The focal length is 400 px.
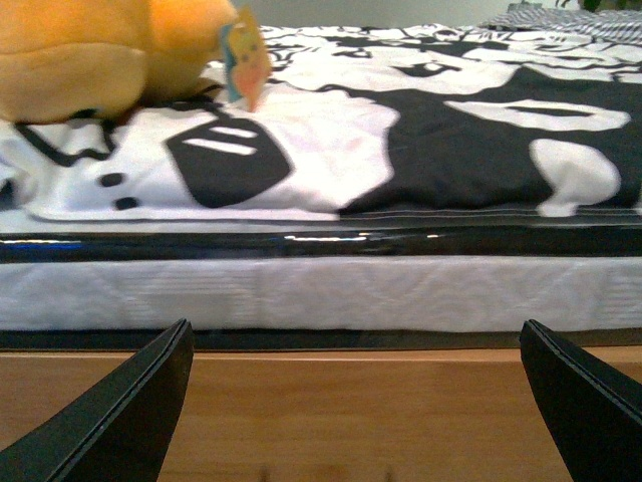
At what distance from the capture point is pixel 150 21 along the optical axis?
0.27m

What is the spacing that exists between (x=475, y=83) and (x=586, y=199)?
23.6cm

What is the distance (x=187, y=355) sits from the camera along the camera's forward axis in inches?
3.80

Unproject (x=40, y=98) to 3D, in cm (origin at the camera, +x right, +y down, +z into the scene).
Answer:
(-17.6, -9.2, 24.8)

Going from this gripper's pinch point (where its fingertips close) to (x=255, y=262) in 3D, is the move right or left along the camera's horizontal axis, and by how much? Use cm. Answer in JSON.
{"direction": "left", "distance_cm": 4.6}

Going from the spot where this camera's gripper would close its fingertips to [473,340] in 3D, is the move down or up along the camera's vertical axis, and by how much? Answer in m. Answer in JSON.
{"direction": "down", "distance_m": 0.039}

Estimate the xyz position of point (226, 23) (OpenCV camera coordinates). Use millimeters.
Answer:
(-69, -161, 289)

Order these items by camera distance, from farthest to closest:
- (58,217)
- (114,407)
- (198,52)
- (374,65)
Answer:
1. (374,65)
2. (198,52)
3. (58,217)
4. (114,407)

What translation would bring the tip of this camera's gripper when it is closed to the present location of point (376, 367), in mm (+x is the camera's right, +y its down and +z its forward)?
(26, 52, 144)

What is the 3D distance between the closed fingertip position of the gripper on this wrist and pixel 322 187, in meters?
0.14

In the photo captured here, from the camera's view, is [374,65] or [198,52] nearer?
[198,52]

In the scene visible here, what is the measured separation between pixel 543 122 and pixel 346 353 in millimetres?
214

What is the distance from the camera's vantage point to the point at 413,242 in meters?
0.23

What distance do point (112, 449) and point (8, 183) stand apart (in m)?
0.24

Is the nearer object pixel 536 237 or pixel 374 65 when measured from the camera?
pixel 536 237

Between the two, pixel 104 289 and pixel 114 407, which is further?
pixel 104 289

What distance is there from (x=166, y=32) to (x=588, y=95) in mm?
376

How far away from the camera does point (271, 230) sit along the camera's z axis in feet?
0.75

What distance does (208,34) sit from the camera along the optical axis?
28.5 cm

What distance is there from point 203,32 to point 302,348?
231mm

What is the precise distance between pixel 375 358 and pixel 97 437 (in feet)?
0.64

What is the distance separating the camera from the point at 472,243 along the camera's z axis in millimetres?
234

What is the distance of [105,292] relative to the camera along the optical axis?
23.8cm

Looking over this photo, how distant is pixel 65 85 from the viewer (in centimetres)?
24.9

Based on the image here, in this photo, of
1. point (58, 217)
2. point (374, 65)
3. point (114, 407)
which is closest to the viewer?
point (114, 407)

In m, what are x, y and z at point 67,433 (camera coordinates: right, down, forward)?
(-0.040, 0.030, 0.063)

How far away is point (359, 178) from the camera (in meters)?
0.24
